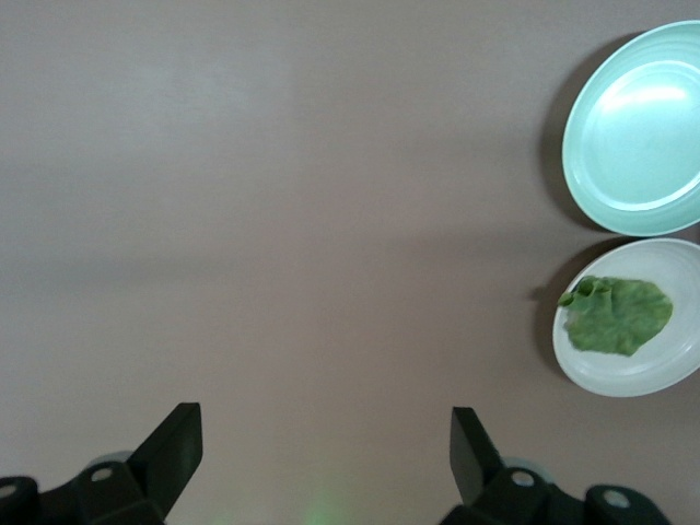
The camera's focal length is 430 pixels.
Straight-line distance, the leaf seen at (615, 315) to the empty mint-green plate seen at (640, 131): 19.9 cm.
A gripper closing on the leaf needs an opening of about 11.7 cm.
Along the camera's viewing axis, the leaf is 47.7 cm out.
